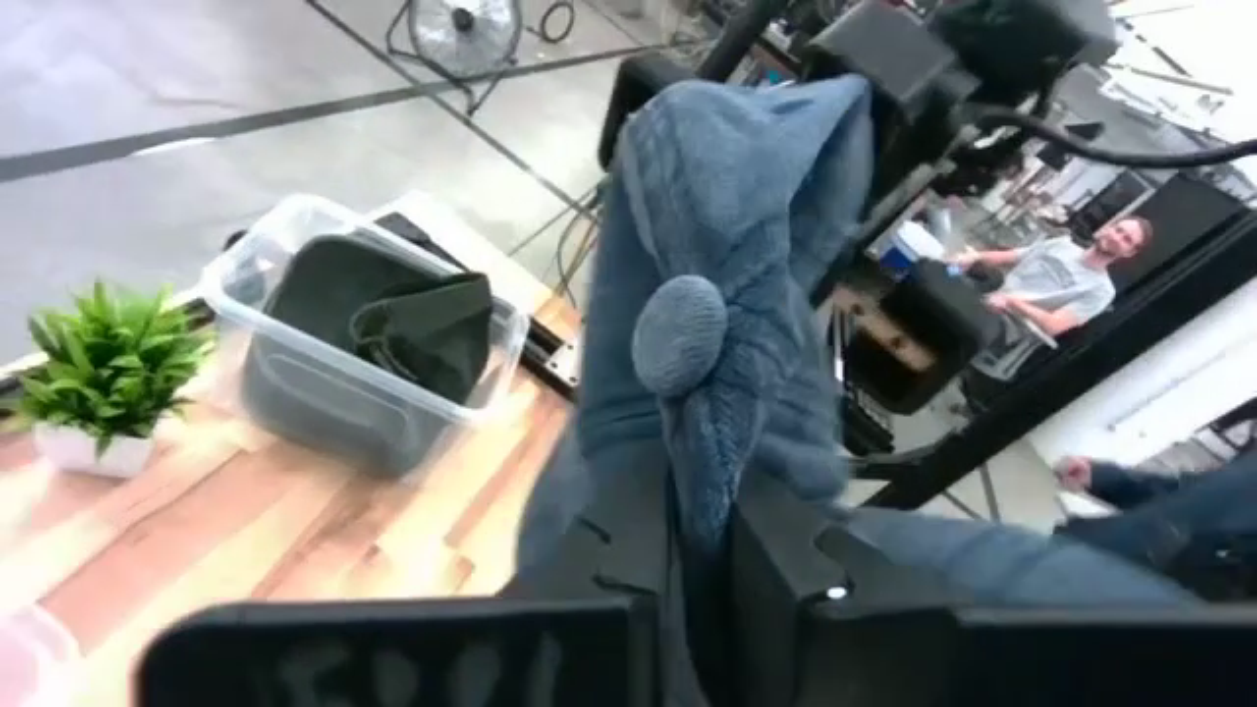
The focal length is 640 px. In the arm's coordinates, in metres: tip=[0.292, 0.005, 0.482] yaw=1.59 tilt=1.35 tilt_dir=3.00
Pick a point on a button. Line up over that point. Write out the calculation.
Button: at (680, 336)
Spot straight below the gripper: (692, 470)
Gap right in the image ≈ -0.017 m
Gap up in the image ≈ 0.003 m
Image right, in the arm's axes = (cos(yaw), sin(yaw)) = (cos(1.59), sin(1.59)) = (-0.019, 1.000)
Image up, in the arm's axes = (-sin(yaw), cos(yaw)) = (-1.000, -0.019)
Move = gap right × image right + gap up × image up = -0.017 × (-0.019, 1.000) + 0.003 × (-1.000, -0.019) = (-0.003, -0.017) m
Goal = tip + move = (0.292, 0.005) + (-0.003, -0.017) = (0.289, -0.012) m
Distance to move = √((-0.003)² + (-0.017)²) = 0.017 m
Already lined up (within 0.02 m)? 0.017 < 0.02, so yes
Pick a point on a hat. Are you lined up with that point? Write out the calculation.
Hat: at (737, 236)
Spot straight below the gripper: (692, 470)
Gap right in the image ≈ -0.013 m (measured in the arm's xy plane; from this camera angle, the point appears right of the landing spot)
Gap up in the image ≈ 0.022 m
Image right, in the arm's axes = (cos(yaw), sin(yaw)) = (cos(1.59), sin(1.59)) = (-0.019, 1.000)
Image up, in the arm's axes = (-sin(yaw), cos(yaw)) = (-1.000, -0.019)
Move = gap right × image right + gap up × image up = -0.013 × (-0.019, 1.000) + 0.022 × (-1.000, -0.019) = (-0.022, -0.013) m
Goal = tip + move = (0.292, 0.005) + (-0.022, -0.013) = (0.270, -0.008) m
Distance to move = √((-0.022)² + (-0.013)²) = 0.026 m
Lined up (within 0.02 m)? 0.026 ≥ 0.02, so no
